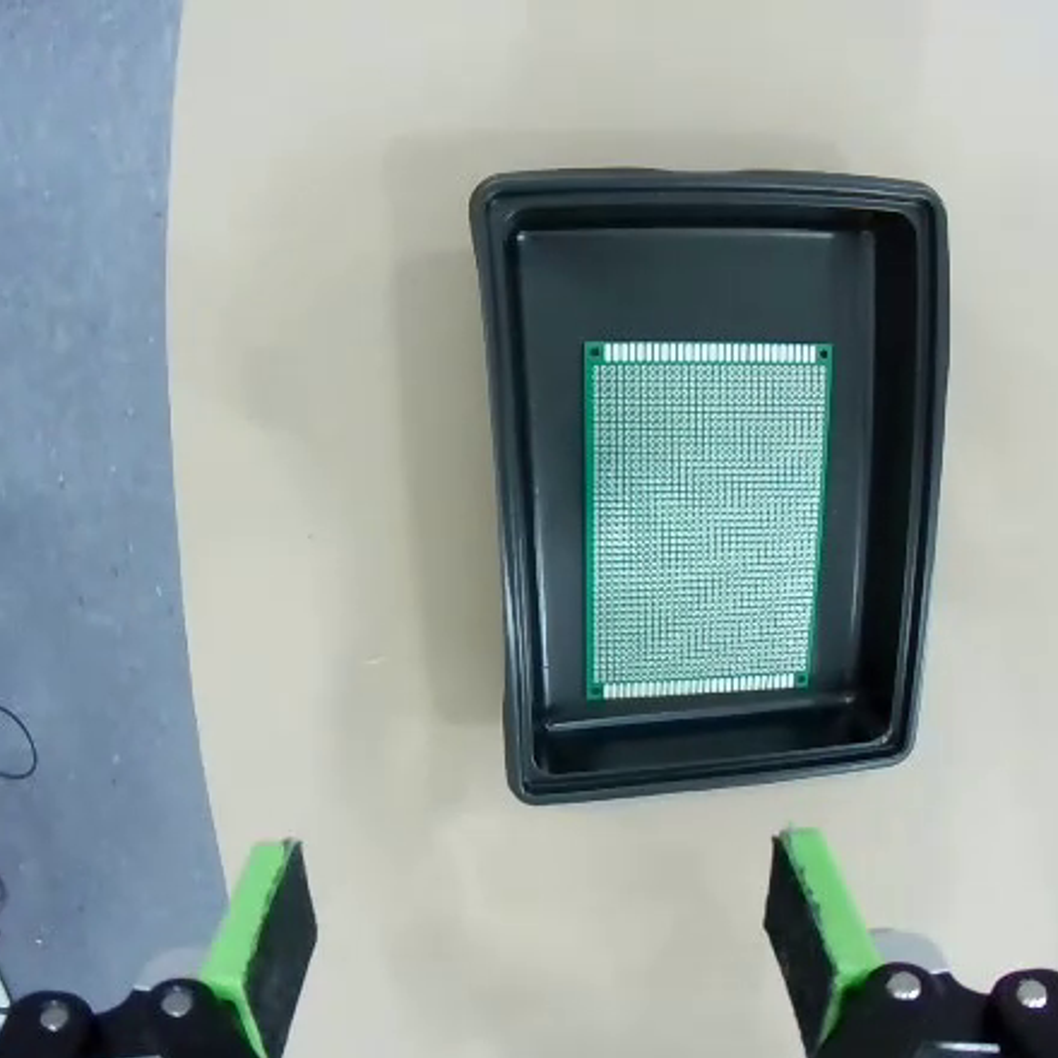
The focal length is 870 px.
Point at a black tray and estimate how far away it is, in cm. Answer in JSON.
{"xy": [712, 220], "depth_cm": 23.5}
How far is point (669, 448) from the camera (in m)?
0.266
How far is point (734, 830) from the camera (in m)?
0.319
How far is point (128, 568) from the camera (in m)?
1.164
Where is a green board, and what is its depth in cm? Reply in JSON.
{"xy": [708, 522], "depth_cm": 27.5}
